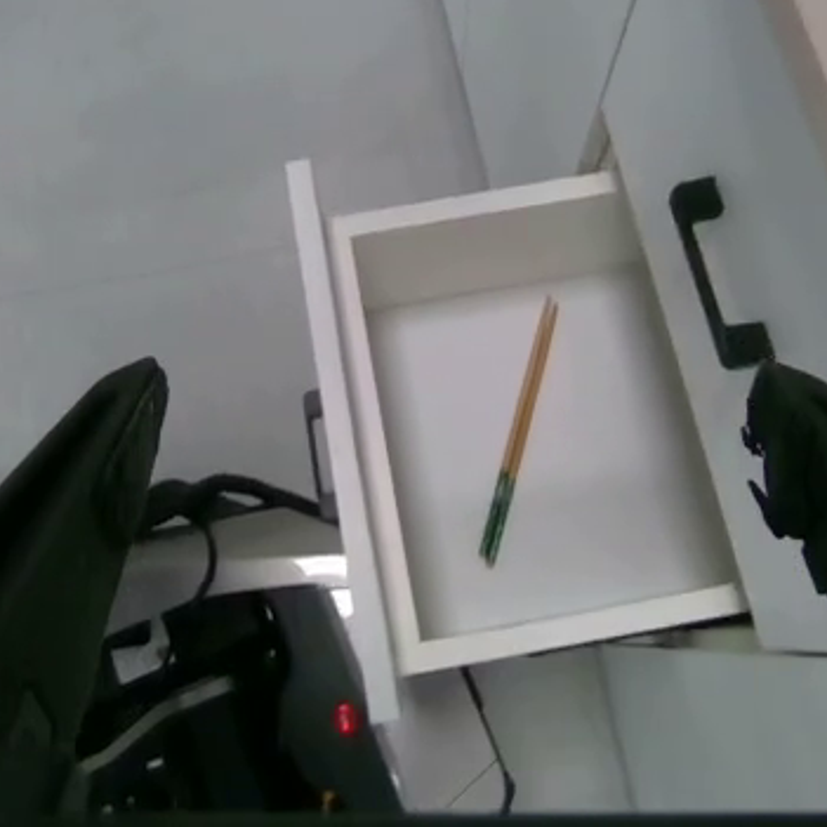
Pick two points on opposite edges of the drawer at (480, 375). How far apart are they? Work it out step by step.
Real size: about 32.5 cm
Endpoints: (433, 201), (555, 646)
Apparent size = sqrt((555 - 433)^2 + (646 - 201)^2) = 461 px
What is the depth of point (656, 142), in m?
0.469
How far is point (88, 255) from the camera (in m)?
1.177
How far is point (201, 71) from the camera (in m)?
1.247
